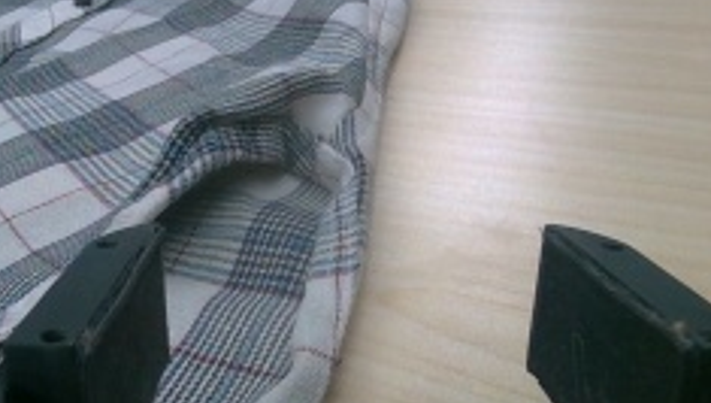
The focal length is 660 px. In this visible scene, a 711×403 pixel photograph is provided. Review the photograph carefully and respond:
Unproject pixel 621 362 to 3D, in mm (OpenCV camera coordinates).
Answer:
(31, 19, 80)

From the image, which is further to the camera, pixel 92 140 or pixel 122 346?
pixel 92 140

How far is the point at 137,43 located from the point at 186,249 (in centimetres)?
16.2

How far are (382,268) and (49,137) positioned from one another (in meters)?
0.144

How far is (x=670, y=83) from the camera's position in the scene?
11.16 inches

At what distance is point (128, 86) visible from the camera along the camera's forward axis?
286mm

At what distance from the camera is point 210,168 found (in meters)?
0.192

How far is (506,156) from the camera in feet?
0.792

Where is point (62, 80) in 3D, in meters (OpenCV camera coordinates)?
(-0.135, -0.056, 0.292)

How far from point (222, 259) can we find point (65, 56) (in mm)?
174

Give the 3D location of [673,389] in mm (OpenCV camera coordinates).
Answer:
(33, 19, 71)

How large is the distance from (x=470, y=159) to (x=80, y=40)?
225mm

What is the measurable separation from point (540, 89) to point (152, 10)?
0.227 meters

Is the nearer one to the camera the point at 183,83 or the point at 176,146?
the point at 176,146

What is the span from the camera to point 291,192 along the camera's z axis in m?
0.221

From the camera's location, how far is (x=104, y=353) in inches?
2.83

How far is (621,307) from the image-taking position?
0.080 m

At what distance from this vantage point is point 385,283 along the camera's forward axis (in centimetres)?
18.8

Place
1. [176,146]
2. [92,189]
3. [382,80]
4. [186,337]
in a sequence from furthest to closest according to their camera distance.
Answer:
[382,80] → [92,189] → [176,146] → [186,337]

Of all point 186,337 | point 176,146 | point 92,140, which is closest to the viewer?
point 186,337

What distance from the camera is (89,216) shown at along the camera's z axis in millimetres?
210

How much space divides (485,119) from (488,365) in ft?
0.408

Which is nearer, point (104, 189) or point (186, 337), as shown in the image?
point (186, 337)
